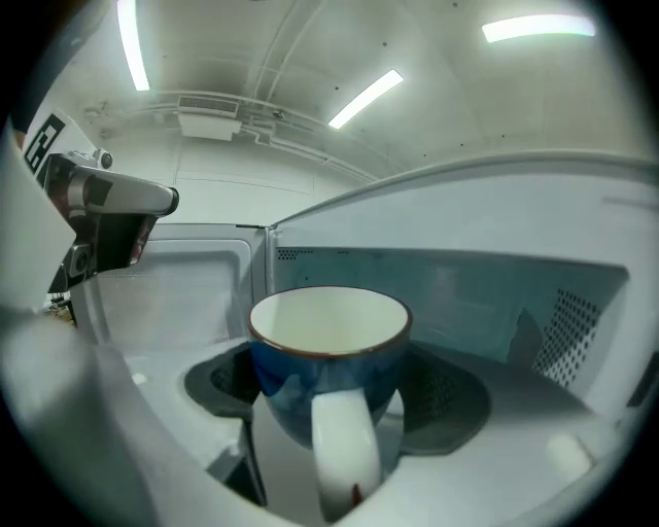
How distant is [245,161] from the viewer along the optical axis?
249.9cm

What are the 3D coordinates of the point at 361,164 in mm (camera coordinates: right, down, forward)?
(868, -2707, 3824)

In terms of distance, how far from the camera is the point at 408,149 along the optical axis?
11.503 feet

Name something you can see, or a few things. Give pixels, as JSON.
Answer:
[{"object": "cup", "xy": [331, 350]}, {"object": "cavity wall", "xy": [495, 300]}]

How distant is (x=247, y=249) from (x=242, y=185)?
10.351 feet

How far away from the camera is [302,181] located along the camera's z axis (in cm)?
317.0

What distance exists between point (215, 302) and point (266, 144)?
10.586ft

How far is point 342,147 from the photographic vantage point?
337.4cm

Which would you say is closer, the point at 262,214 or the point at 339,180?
the point at 262,214

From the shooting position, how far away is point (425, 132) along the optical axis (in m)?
2.67

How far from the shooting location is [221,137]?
196.4cm

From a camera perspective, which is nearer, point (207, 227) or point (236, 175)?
point (207, 227)

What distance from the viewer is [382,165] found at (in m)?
4.20

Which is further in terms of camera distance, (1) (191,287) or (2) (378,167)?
(2) (378,167)

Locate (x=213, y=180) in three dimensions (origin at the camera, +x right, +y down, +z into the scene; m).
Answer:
(-2.138, -1.499, 2.260)

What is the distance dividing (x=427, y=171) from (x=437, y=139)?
189.40 inches

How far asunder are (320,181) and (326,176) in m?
0.24

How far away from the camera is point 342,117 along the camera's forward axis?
1.74 metres
